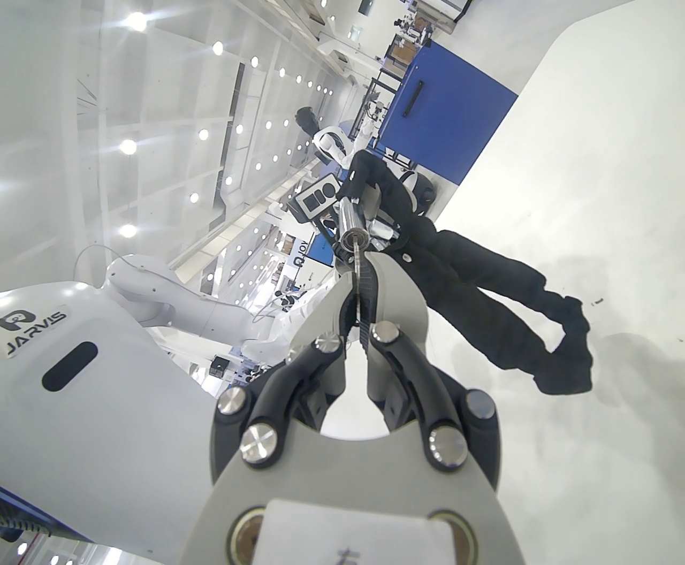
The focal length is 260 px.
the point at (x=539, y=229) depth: 35.6 centimeters
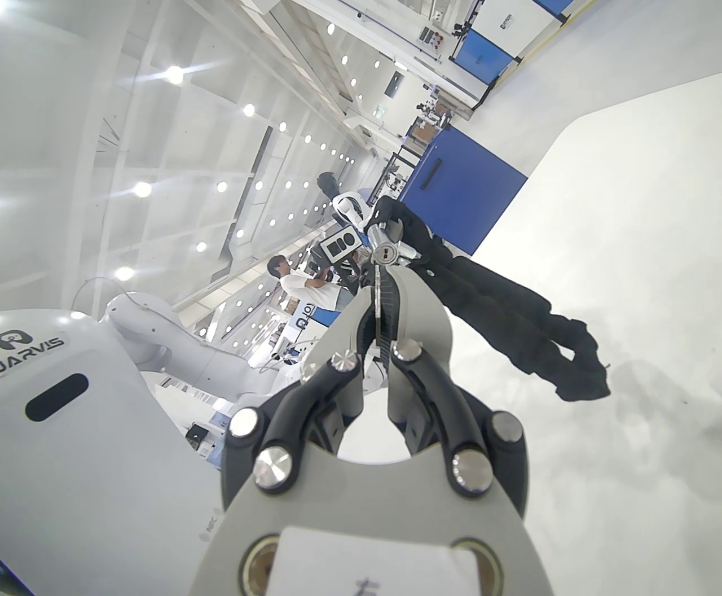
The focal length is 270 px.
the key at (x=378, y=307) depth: 11.1 centimeters
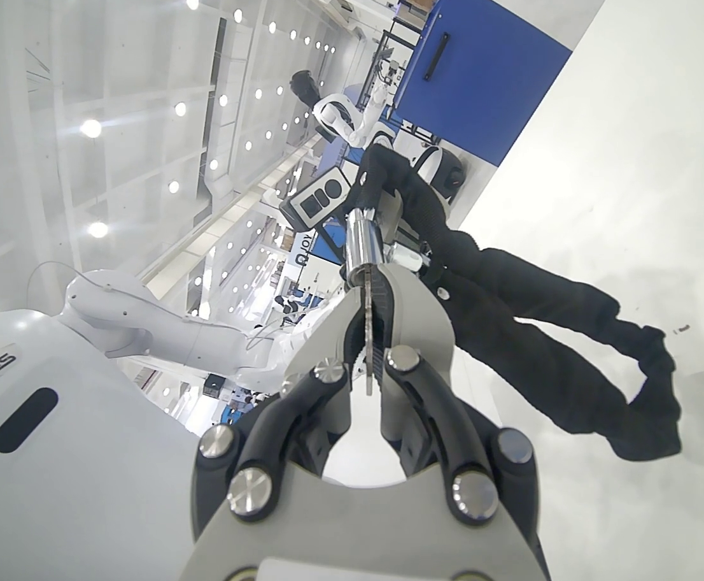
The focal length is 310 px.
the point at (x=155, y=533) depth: 30.7 centimeters
